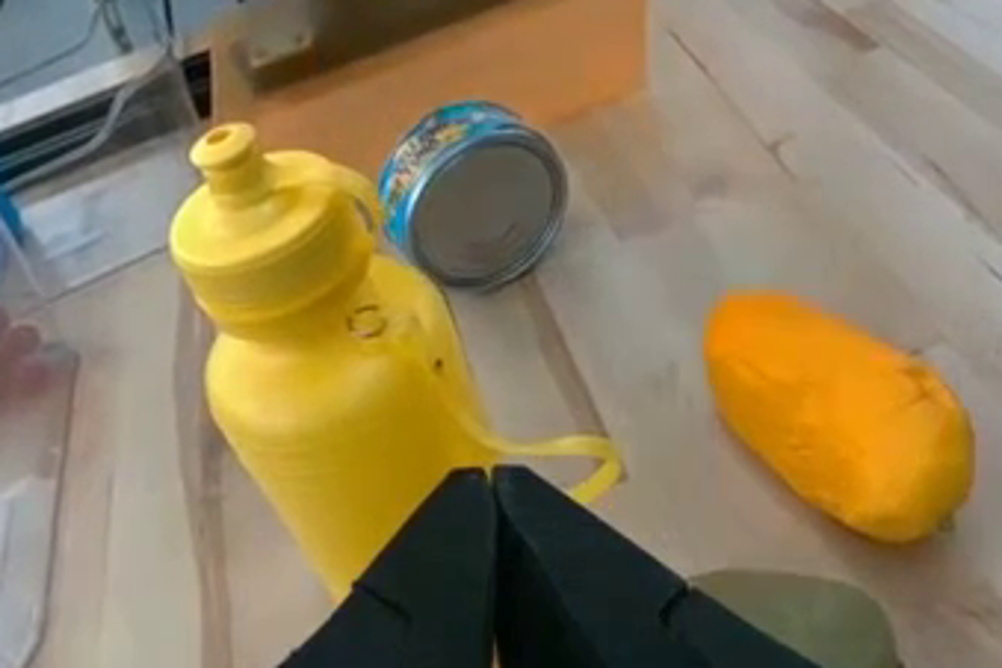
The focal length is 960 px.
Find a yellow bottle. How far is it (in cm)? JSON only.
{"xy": [308, 370], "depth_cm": 24.6}
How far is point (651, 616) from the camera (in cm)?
7.0
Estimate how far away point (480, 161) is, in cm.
42.3
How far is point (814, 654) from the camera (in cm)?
25.2
